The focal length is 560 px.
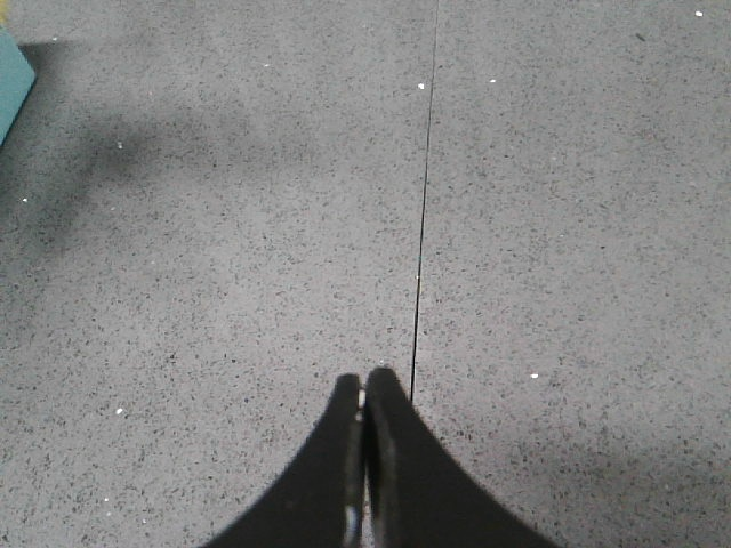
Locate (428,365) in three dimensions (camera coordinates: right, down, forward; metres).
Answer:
(0.037, 0.065, 0.351)

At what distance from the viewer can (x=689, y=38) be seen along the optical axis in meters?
0.446

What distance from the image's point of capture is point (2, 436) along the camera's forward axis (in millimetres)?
379

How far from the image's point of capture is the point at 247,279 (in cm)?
40.8

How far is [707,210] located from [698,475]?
0.170 metres

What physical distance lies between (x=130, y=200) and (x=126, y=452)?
209 millimetres

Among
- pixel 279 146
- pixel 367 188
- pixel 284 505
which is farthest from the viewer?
pixel 279 146

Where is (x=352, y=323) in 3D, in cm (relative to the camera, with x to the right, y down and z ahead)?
(-1.2, 4.1, 37.5)

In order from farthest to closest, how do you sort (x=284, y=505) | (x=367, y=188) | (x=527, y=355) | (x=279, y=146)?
(x=279, y=146) → (x=367, y=188) → (x=527, y=355) → (x=284, y=505)

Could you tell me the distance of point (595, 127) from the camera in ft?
1.377

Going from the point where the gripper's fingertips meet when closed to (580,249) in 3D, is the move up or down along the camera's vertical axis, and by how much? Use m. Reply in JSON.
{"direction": "up", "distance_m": 0.040}

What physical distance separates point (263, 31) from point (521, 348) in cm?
39.8

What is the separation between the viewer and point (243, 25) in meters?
0.560

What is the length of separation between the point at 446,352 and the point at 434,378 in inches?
0.73

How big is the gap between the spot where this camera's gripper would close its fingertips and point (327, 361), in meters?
0.251

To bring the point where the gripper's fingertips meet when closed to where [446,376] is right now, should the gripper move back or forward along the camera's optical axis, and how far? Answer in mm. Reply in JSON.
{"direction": "forward", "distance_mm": 229}

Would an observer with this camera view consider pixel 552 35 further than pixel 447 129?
Yes

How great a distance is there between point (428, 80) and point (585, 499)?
13.27 inches

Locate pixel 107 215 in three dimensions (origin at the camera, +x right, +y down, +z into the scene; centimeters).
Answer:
(-21.6, -3.9, 46.4)

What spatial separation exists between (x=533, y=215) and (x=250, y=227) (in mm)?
210

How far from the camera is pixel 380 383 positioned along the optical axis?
10.7cm

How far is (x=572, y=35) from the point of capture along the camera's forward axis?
471 mm

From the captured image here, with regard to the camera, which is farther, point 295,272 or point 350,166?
point 350,166

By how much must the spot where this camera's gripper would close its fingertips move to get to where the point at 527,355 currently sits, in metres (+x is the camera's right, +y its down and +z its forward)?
(0.096, 0.026, 0.226)

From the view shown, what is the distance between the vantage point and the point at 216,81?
525mm

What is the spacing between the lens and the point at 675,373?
32.3 cm

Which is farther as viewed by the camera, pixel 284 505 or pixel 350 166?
pixel 350 166
